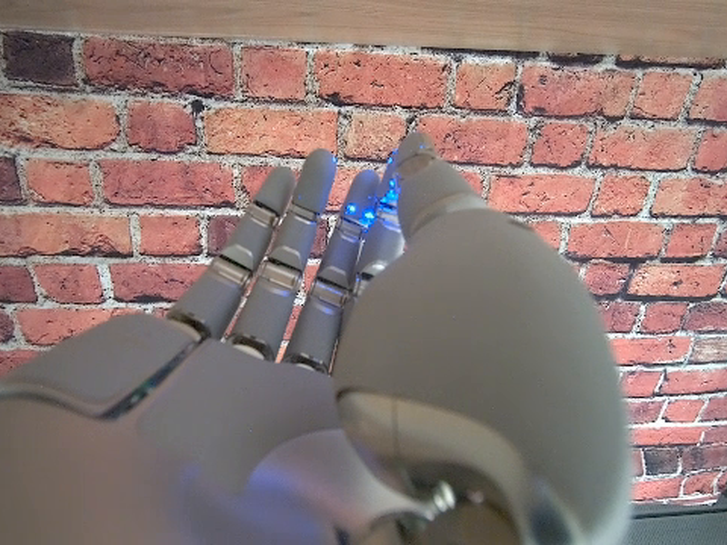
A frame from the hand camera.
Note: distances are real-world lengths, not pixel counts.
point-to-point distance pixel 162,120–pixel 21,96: 7 inches.
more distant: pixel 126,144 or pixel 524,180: Pixel 524,180.
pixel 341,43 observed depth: 18 inches.
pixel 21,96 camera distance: 16 inches.
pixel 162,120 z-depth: 17 inches.
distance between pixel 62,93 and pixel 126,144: 4 inches.
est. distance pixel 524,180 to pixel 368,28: 13 inches.
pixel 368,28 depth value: 16 inches.
